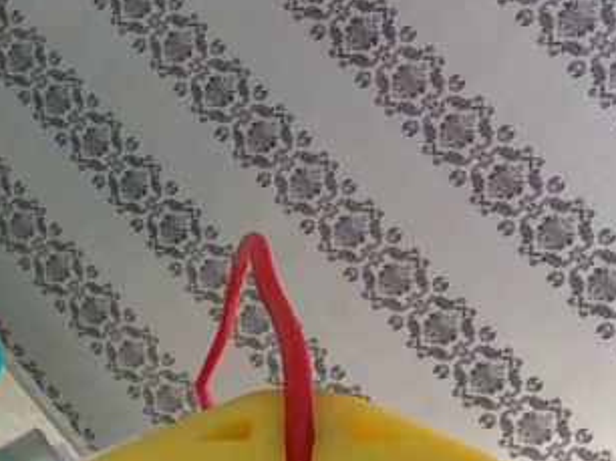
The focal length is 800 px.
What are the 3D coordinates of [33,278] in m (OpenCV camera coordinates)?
(-0.294, 0.051, 0.850)

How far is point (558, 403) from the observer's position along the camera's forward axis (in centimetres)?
71.6

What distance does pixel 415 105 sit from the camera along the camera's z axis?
2.260 ft

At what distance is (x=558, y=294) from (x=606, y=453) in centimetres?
14.7

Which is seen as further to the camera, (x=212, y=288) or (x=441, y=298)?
(x=212, y=288)

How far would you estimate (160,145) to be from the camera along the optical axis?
771 millimetres

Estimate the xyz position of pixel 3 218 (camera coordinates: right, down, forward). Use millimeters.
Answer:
(-327, -13, 845)

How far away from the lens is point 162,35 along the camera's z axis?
0.743 metres

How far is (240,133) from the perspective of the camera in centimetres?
74.4

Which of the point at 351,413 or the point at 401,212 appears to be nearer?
the point at 351,413

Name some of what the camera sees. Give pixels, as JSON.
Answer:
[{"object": "red cable", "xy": [292, 351]}]

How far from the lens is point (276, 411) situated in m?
0.087

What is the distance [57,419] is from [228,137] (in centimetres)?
35.1

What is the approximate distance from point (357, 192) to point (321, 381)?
189 millimetres

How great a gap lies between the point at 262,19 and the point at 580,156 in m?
0.302

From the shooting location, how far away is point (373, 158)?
71.1 cm

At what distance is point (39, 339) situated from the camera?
2.837ft

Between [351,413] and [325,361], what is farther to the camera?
[325,361]
